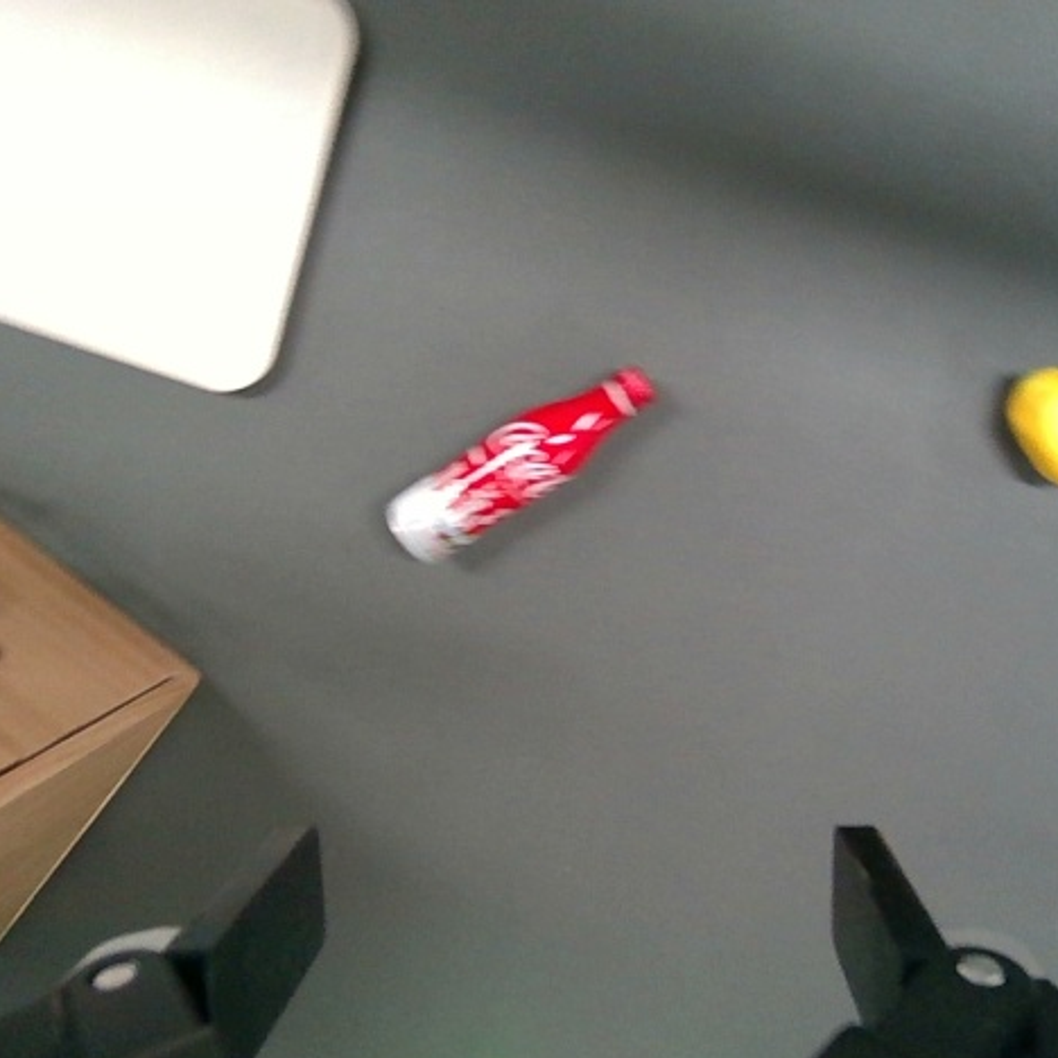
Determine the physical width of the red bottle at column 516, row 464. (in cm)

~5.3 centimeters.

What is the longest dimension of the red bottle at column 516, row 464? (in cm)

~19.4 centimeters.

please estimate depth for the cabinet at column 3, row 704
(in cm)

~49.4 centimeters.

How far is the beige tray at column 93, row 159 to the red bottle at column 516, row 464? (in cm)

~35.1 centimeters.

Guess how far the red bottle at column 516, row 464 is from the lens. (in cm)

~55.9 centimeters.

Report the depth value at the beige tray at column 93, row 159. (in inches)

~22.6 inches.

